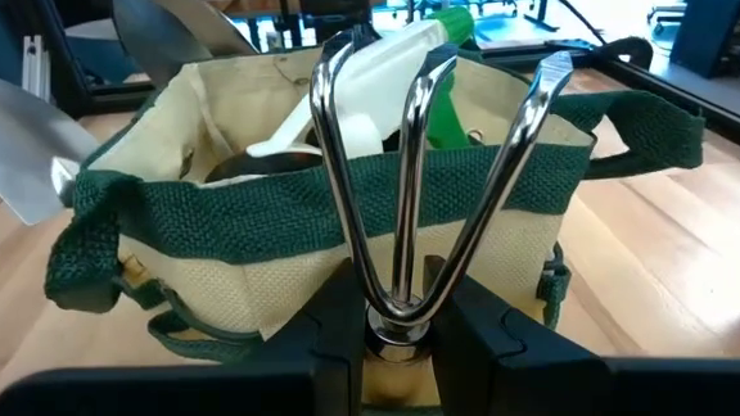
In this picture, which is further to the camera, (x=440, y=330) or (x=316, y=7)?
(x=316, y=7)

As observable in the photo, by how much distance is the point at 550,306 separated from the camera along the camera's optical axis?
0.415ft

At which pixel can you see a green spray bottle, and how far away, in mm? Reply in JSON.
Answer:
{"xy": [395, 57], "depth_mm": 140}

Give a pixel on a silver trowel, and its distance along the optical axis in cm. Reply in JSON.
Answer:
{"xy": [195, 31], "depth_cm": 19.7}

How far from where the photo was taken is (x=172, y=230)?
0.10 metres

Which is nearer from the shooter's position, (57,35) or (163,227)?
(163,227)

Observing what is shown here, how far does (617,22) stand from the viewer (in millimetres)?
3516

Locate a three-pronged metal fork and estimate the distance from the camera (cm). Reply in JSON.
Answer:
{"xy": [409, 172], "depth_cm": 7.5}

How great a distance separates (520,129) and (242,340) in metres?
0.09

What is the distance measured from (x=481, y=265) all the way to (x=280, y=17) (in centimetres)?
154.9

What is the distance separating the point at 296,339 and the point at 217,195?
4.6 cm

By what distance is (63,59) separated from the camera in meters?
0.52

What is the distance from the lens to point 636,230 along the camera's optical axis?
30.5 cm

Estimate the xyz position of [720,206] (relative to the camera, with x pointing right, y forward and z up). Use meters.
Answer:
(0.269, 0.324, 0.001)

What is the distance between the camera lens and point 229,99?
0.19m

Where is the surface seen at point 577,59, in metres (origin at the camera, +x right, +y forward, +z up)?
(0.294, 0.596, 0.211)

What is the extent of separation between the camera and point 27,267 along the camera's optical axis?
12.06 inches

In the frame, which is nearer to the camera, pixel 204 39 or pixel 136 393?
pixel 136 393

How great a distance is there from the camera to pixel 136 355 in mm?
237

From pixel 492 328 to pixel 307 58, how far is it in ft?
0.53
